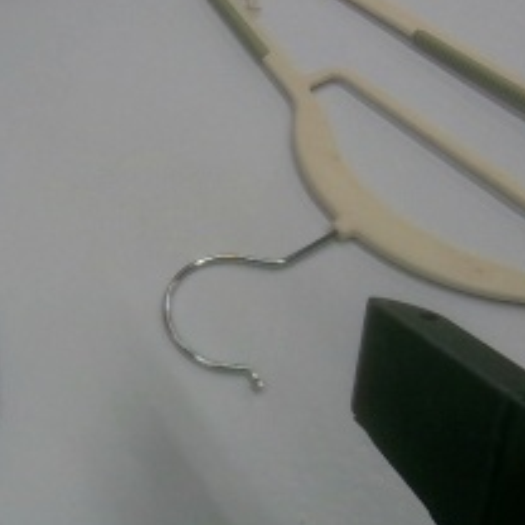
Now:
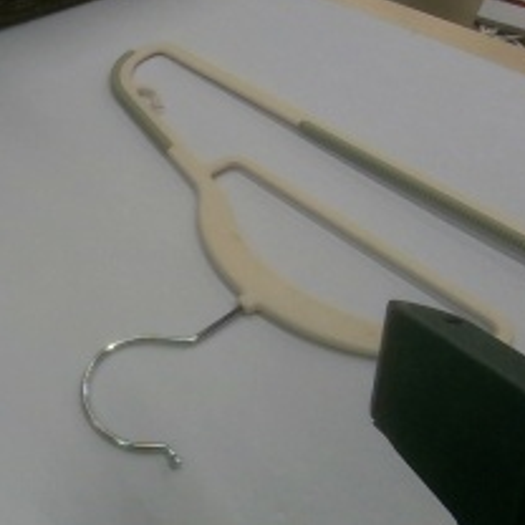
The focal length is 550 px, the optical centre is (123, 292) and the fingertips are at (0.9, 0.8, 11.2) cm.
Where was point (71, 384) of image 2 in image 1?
[152, 298]
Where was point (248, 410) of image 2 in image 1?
[337, 339]
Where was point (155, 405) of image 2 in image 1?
[238, 326]
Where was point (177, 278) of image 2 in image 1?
[268, 197]
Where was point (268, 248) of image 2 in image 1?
[369, 171]
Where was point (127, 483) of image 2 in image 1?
[205, 404]
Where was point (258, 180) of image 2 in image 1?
[361, 96]
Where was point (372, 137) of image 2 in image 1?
[497, 52]
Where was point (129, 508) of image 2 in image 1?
[208, 426]
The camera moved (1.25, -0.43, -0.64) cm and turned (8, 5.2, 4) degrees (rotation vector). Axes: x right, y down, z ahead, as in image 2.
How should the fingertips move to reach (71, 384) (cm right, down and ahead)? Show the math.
Same point in image 1: (152, 298)
Lens distortion: small
Without the rotation = (152, 298) rotated by (-8, -5.2, -4) degrees = (105, 375)
Parallax in x = 105 - 71 = 34 px
Pixels from centre = 105 - 123 = -18 px
Depth = (focal length * move right - pixels from centre * move ahead) / parallax = (550 * 1.25 - (-18) * (-0.64)) / 34 = (687.5 - 11.52) / 34 = 675.98 / 34 = 19.9 cm
Right of the camera = (x - centre x) * depth / focal length = (71 - 123) * 19.9 / 550 = -1.9 cm
Down from the camera = (y - centre y) * depth / focal length = (384 - 292) * 19.9 / 550 = 3.3 cm
From the fingertips = (right, down, depth) - fingertips = (-1.9, 3.3, 19.9) - (0.9, 0.8, 11.2) = (-2.8, 2.5, 8.7) cm
Between the fingers? no
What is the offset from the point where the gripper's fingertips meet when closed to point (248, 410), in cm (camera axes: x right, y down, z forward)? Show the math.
Same point in image 1: (337, 339)
Lens distortion: small
Without the rotation = (337, 339) rotated by (-8, -5.2, -4) degrees = (290, 402)
Parallax in x = 290 - 248 = 42 px
Pixels from centre = 290 - 123 = 167 px
Depth = (focal length * move right - pixels from centre * move ahead) / parallax = (550 * 1.25 - 167 * (-0.64)) / 42 = (687.5 - (-106.88)) / 42 = 794.38 / 42 = 18.9 cm
Right of the camera = (x - centre x) * depth / focal length = (248 - 123) * 18.9 / 550 = 4.3 cm
Down from the camera = (y - centre y) * depth / focal length = (410 - 292) * 18.9 / 550 = 4.1 cm
From the fingertips = (right, down, depth) - fingertips = (4.3, 4.1, 18.9) - (0.9, 0.8, 11.2) = (3.4, 3.3, 7.7) cm
Between the fingers? no
